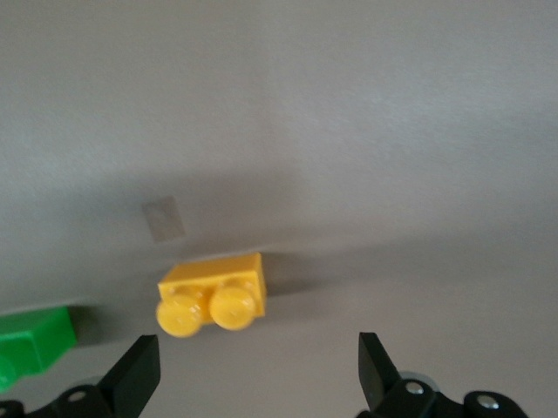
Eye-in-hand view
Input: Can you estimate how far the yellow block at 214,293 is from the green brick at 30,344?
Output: 126 mm
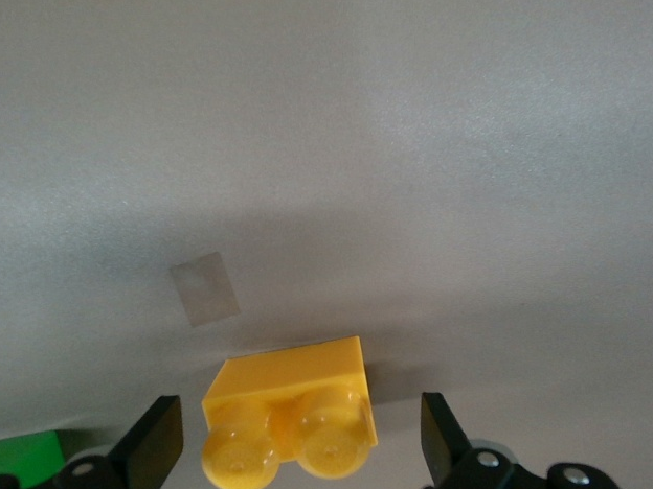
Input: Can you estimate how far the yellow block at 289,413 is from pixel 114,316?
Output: 95 mm
